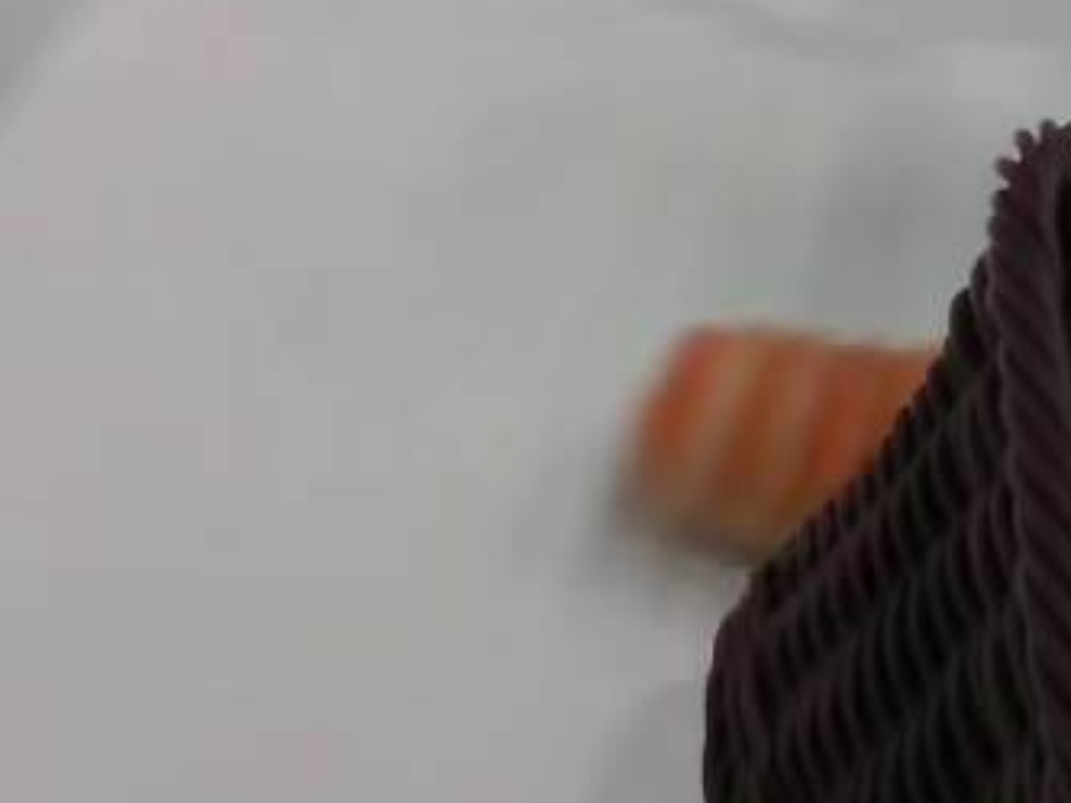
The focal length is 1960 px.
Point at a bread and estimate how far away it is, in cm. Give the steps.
Location: (750, 420)
Endpoints: (695, 547), (814, 333)
Size in pixels = sqrt((814 - 695)^2 + (547 - 333)^2) = 245 px
Real size ≈ 7.4 cm
Depth = focal length * real size / size in pixels = 1960 * 7.4 / 245 = 59.2 cm
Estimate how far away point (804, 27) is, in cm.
77.2
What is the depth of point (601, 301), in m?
0.661
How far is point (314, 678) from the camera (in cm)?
55.0
